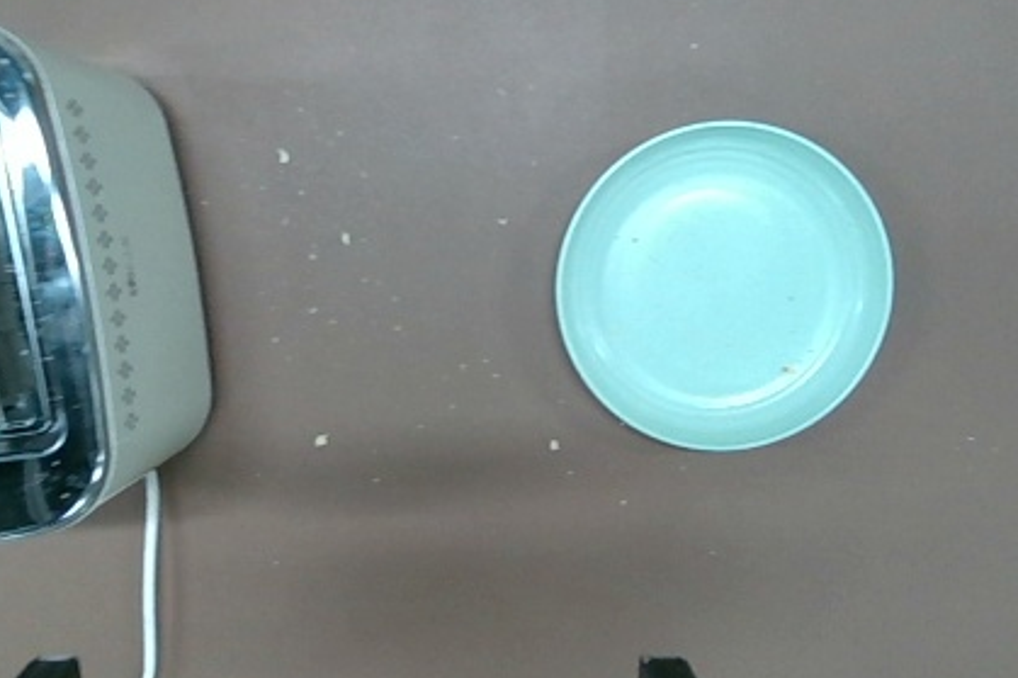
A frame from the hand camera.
Operator: If the camera had to dodge the toaster, which way should it dodge, right or left?
Robot: right
Operator: If the image were mistakenly rotated a full 360 degrees, which side of centre would the toaster land on, right or left?
Robot: left
